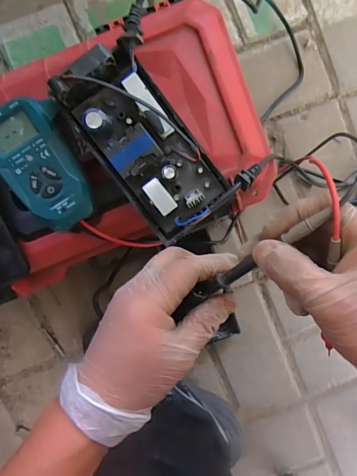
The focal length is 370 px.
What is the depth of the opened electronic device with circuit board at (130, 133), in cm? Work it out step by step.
Edge pixels: (78, 57), (206, 224)
Physical size: about 17.0 cm
Size in the image = sqrt((206 - 78)^2 + (224 - 57)^2) = 210 px
Depth = focal length * physical size / size in the image = 370 * 17.0 / 210 = 30.0 cm
